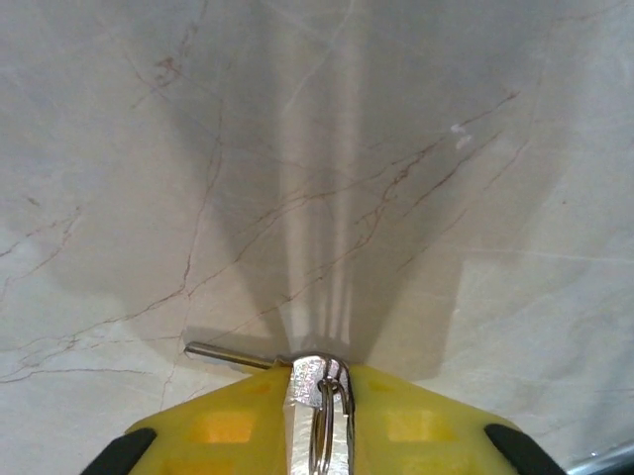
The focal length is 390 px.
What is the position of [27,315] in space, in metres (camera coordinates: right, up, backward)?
(-0.066, -0.018, -0.089)

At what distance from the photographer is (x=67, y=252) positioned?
0.08 meters

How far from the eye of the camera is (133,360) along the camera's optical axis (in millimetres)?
94

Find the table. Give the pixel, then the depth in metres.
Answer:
[466, 139], 0.063 metres

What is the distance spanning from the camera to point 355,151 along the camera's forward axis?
65 mm

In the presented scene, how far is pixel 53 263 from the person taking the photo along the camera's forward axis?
0.264 ft

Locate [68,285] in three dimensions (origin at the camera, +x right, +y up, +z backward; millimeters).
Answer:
(-53, -10, -83)

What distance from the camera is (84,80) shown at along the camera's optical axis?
0.06 meters

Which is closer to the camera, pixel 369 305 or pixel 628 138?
pixel 628 138

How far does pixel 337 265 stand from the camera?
0.08 m

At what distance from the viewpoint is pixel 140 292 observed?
0.273 ft

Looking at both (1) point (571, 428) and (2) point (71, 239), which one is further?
(1) point (571, 428)

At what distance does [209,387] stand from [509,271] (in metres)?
0.07

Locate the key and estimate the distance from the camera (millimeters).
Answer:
(229, 355), 92 millimeters

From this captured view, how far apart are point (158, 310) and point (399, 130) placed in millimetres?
63

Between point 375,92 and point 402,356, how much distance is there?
0.06 meters

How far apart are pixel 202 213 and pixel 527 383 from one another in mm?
83

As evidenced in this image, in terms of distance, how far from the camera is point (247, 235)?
0.245ft
